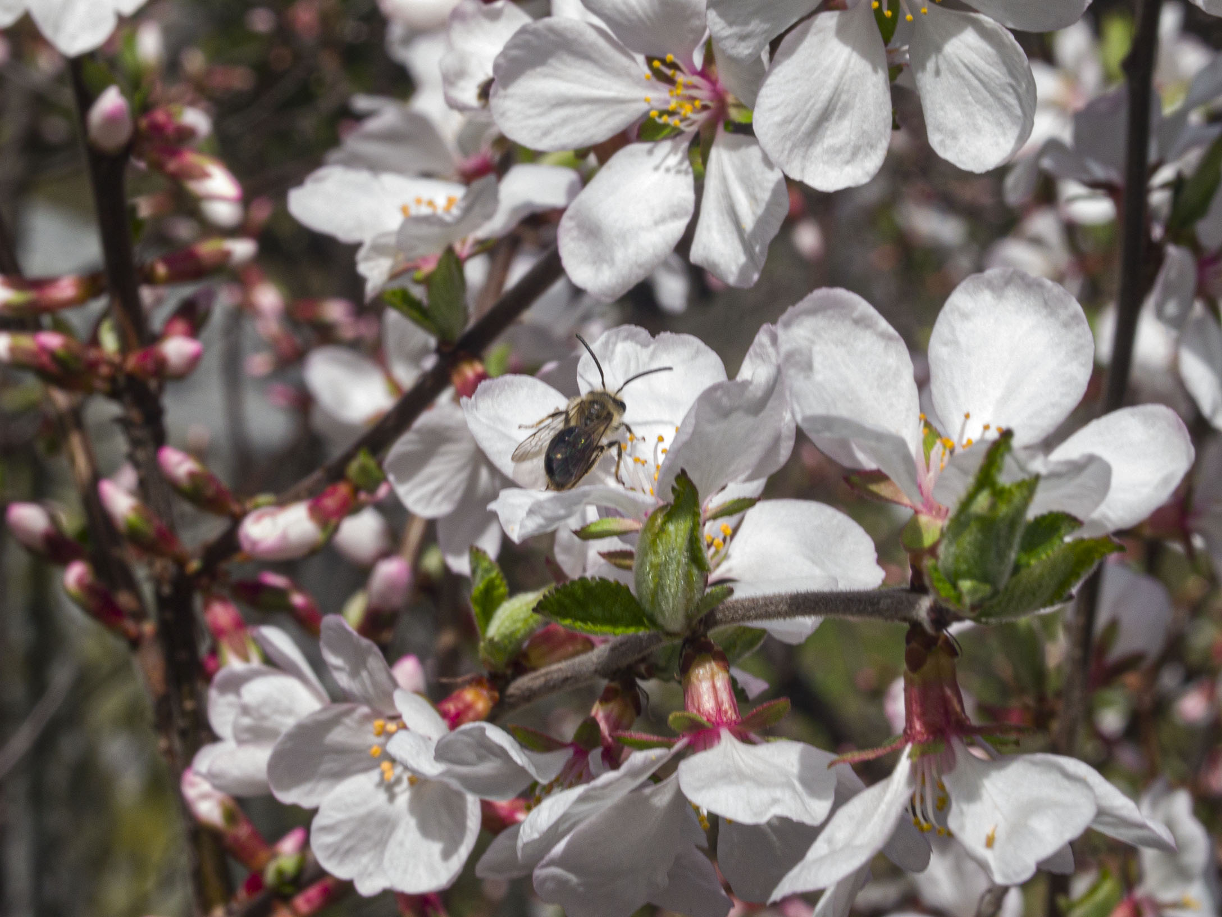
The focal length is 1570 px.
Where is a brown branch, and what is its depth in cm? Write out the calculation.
Location: (725, 619)
Edges: (501, 692), (930, 597)
Size in the image = sqrt((930 - 501)^2 + (692 - 597)^2) = 439 px
Real size ≈ 2.6 cm
Distance = focal length * real size / size in the image = 1570 * 2.6 / 439 = 9.3 cm
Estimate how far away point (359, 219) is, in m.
0.13
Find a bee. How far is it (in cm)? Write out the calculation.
Location: (579, 432)
Edges: (543, 470), (664, 366)
Size in the image = sqrt((664 - 543)^2 + (470 - 366)^2) = 160 px
Real size ≈ 1.1 cm
Distance = focal length * real size / size in the image = 1570 * 1.1 / 160 = 10.8 cm
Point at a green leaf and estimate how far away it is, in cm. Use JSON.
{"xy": [985, 529], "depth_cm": 8.5}
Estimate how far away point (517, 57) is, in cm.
10.8
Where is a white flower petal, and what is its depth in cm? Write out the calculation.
Location: (1008, 357)
Edges: (961, 441), (1050, 280)
Size in the image = sqrt((1050 - 961)^2 + (441 - 280)^2) = 184 px
Real size ≈ 1.2 cm
Distance = focal length * real size / size in the image = 1570 * 1.2 / 184 = 10.2 cm
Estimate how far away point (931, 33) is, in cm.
10.4
